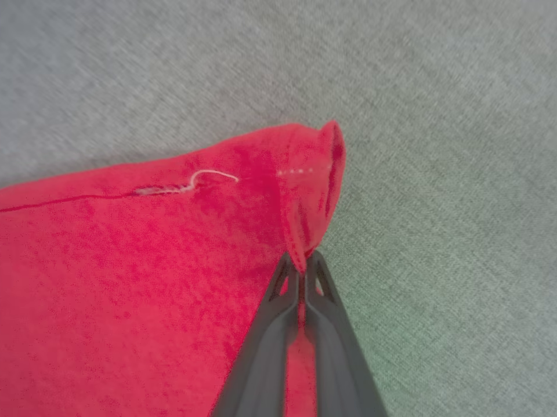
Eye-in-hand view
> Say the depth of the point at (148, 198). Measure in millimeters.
Roughly 111 millimeters.
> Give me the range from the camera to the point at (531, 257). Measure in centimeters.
12.3 centimeters from the camera.
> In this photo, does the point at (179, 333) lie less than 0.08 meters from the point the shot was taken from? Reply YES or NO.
NO.
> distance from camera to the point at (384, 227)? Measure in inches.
That's 4.7 inches.
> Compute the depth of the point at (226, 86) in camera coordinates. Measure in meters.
I'd estimate 0.116 meters.
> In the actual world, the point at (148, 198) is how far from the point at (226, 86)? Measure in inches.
I'd say 2.1 inches.
